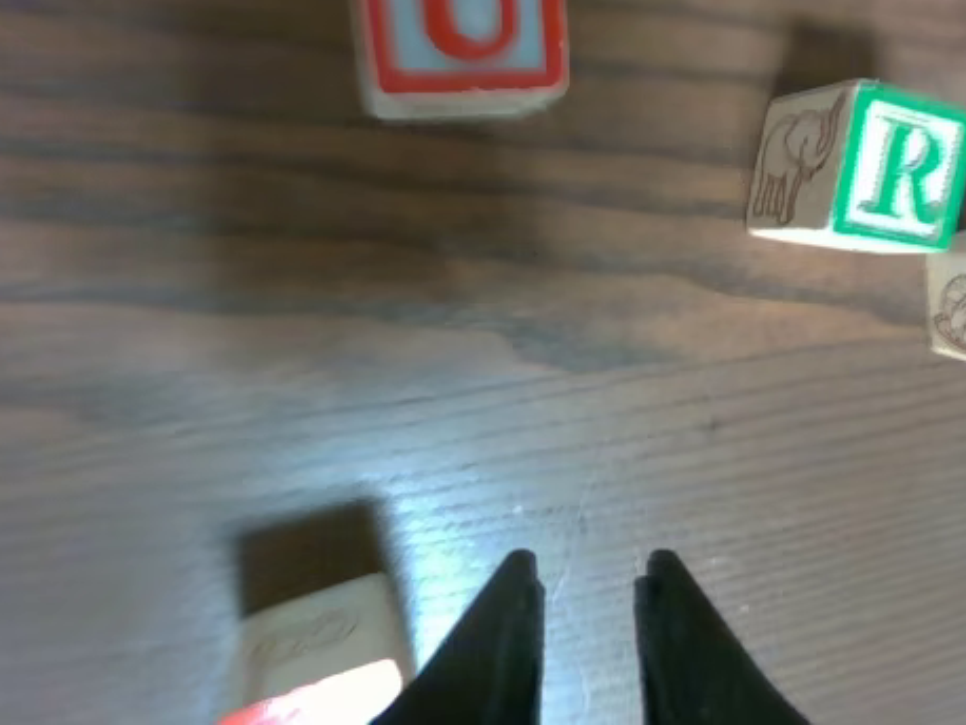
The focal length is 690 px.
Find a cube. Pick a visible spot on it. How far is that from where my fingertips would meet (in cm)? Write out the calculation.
Where the fingertips would meet: at (578, 589), depth ≈ 9.5 cm
Cube: at (867, 146), depth ≈ 12.5 cm
Ahead = object depth - fingertip depth = 12.5 - 9.5 = 3.0 cm
Right of the fingertips ≈ 5.3 cm
Down from the fingertips ≈ -7.0 cm
Distance = √(ahead² + right² + down²) = √(3.0² + 5.3² + (-7.0)²) = 9.3 cm
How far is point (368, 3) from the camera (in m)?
0.096
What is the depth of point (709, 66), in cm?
14.4
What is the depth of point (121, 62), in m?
0.112
